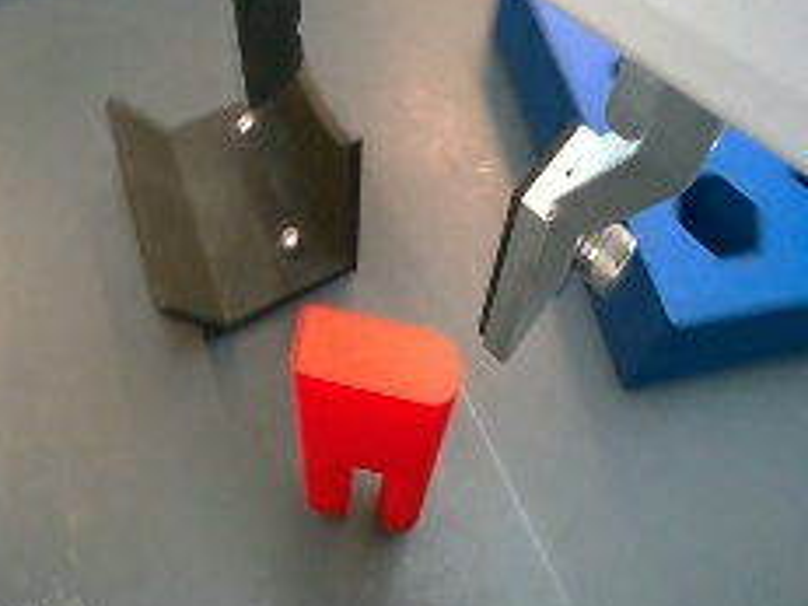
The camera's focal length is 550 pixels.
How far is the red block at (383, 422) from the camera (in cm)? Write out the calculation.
Real span ≈ 4.8 cm
Edge pixels: (298, 401), (441, 437)
Span in the image = √((441 − 298)² + (437 − 401)²) = 147 px
Distance from the camera = focal length × real span / span in the image = 550 × 4.8 / 147 = 18.0 cm
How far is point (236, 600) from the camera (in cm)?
23.5
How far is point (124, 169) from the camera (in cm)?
29.0
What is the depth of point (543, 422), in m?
0.273
